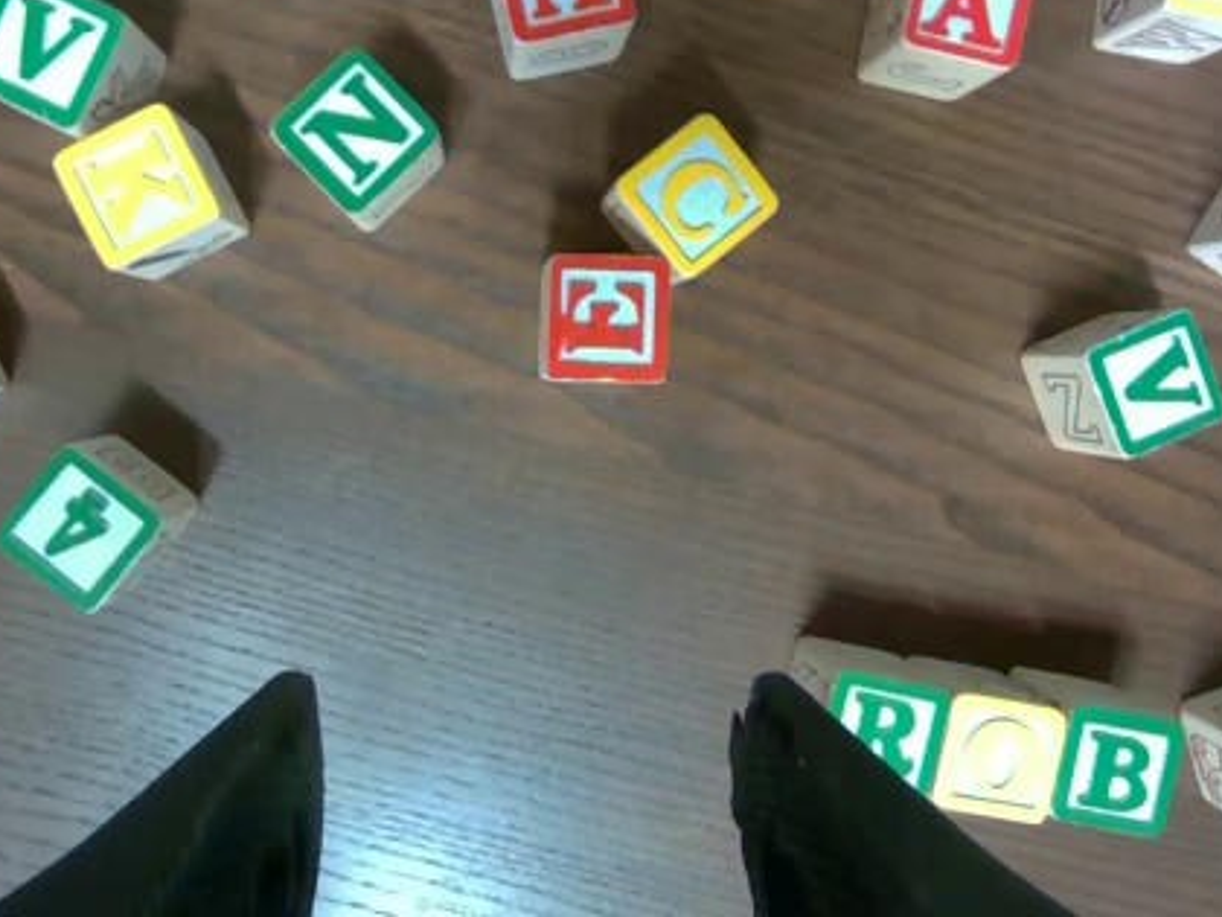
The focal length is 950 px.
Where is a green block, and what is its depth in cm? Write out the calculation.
Location: (356, 132)
Edge pixels: (317, 184), (406, 95)
Apparent size = √((406 − 317)² + (184 − 95)²) = 126 px
Actual size ≈ 2.9 cm
Distance = focal length × actual size / apparent size = 950 × 2.9 / 126 = 21.9 cm
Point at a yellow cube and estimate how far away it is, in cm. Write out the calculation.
Location: (693, 202)
Edge pixels: (636, 245), (747, 156)
Apparent size = √((747 − 636)² + (245 − 156)²) = 142 px
Actual size ≈ 3.4 cm
Distance = focal length × actual size / apparent size = 950 × 3.4 / 142 = 22.7 cm
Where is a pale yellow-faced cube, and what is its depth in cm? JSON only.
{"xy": [144, 176], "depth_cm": 22.0}
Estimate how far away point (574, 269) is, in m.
0.225
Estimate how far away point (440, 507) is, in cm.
25.6
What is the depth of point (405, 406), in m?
0.255
